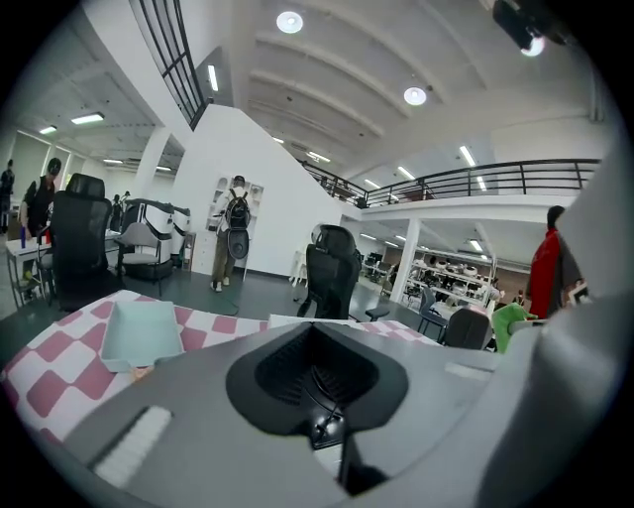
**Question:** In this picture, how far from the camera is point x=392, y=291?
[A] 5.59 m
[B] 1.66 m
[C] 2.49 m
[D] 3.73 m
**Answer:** [D]

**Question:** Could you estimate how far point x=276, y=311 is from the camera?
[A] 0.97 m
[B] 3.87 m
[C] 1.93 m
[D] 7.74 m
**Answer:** [C]

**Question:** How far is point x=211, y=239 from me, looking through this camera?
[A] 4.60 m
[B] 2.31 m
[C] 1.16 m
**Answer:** [B]

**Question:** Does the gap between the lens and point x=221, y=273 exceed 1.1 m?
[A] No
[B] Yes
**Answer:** [B]

